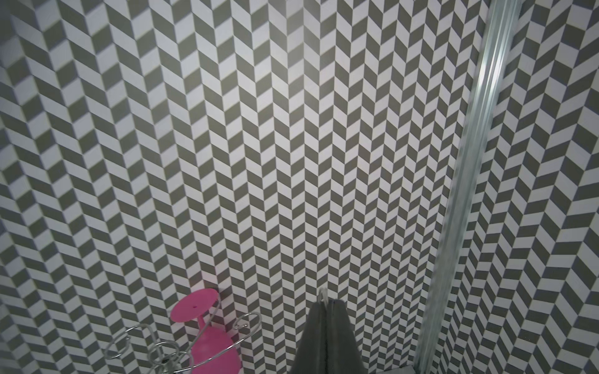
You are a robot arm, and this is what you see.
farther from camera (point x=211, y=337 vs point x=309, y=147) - point x=211, y=337
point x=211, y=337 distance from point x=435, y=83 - 62 cm
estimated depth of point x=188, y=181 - 35 cm
